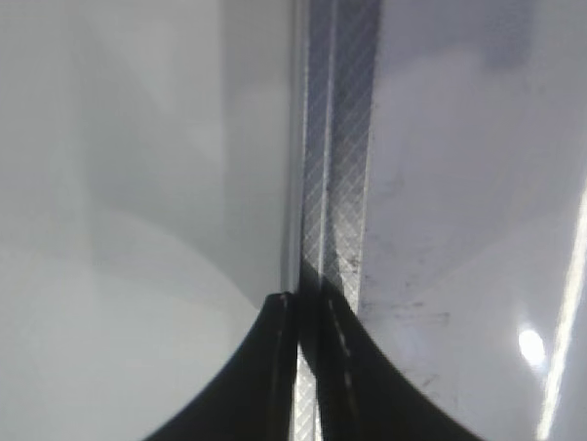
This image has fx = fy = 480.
### Distance of the spot at pixel (347, 188) relative to the spot at pixel (425, 330)? Report lengths in meters.
0.047 metres

### Say whether the spot at pixel (220, 255) is located less than 0.09 metres from the camera that shot this. (Y/N)
N

### Distance, the spot at pixel (237, 380) to the spot at pixel (425, 242)? Report lengths in meters.
0.062 metres

### How far away from the viewer does the spot at pixel (425, 242) sit? Report lengths in meters.
0.121 metres

### How far does the spot at pixel (305, 405) sit from the spot at pixel (220, 255)? Report lengths in meters.
0.051 metres

